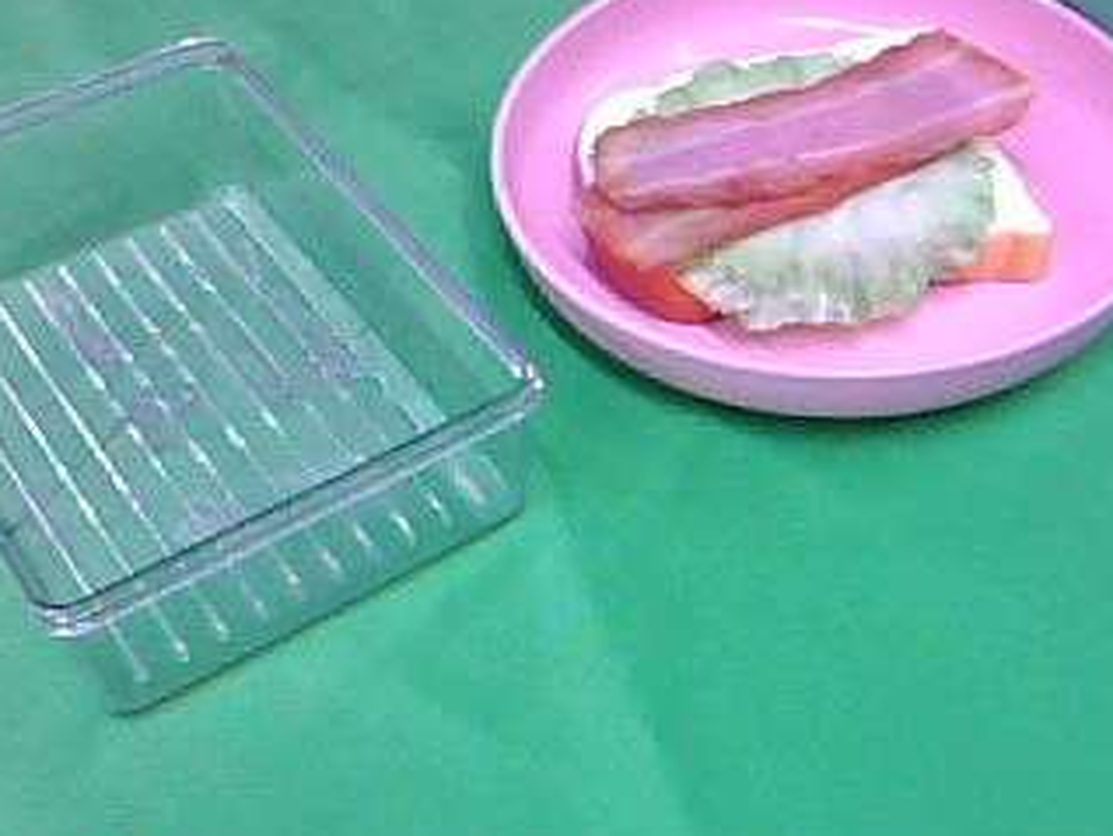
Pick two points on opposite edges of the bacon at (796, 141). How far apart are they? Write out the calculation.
True size ≈ 13.6 cm
Opposite edges: (607, 198), (1023, 73)
Apparent size = √((1023 − 607)² + (198 − 73)²) = 434 px
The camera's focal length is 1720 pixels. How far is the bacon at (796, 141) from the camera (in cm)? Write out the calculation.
Depth = focal length × true size ÷ apparent size = 1720 × 13.6 ÷ 434 = 53.9 cm
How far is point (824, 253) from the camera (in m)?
0.503
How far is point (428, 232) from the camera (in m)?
0.546
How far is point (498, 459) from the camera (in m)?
0.447
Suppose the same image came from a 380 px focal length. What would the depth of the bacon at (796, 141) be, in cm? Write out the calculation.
Depth = focal length × true size ÷ apparent size = 380 × 13.6 ÷ 434 = 11.9 cm
